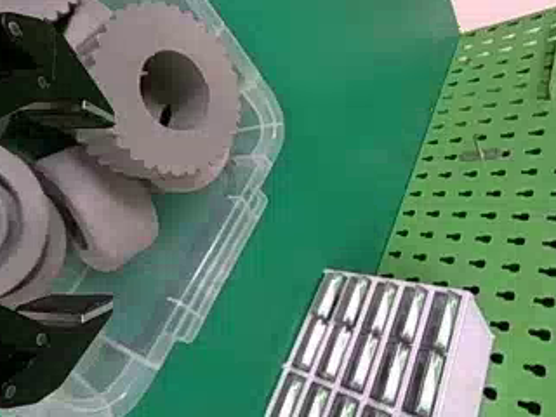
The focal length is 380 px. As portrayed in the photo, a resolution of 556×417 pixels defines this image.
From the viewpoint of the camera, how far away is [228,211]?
29.7 cm

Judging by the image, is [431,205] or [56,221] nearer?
[56,221]

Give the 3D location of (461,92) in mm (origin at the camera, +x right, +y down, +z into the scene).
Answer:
(438, -276, 898)

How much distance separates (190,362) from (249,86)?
314 millimetres

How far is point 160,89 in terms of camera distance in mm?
278

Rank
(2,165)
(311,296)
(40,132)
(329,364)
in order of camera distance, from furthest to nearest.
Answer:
(311,296), (329,364), (40,132), (2,165)

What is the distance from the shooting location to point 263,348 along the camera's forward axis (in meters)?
0.515

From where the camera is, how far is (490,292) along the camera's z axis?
23.20 inches

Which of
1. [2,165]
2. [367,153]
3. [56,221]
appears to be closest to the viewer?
[2,165]

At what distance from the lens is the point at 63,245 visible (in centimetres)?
27.4

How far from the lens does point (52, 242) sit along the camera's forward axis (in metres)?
0.267

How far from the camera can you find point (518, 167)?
2.281 ft

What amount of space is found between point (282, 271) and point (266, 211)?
0.093 meters

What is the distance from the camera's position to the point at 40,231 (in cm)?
22.5

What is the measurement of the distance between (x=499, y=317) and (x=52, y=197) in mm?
602

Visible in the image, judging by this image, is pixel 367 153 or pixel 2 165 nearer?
pixel 2 165

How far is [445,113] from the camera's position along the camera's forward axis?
886 millimetres

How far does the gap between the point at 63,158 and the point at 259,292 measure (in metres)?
0.316

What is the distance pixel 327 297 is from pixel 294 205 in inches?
5.74

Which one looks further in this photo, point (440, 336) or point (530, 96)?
point (530, 96)

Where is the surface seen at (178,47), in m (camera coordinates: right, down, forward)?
(-0.063, -0.102, 0.237)

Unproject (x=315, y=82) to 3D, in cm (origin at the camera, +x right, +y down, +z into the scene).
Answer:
(5.8, -19.6, 58.5)

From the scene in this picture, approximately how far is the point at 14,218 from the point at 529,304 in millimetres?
637
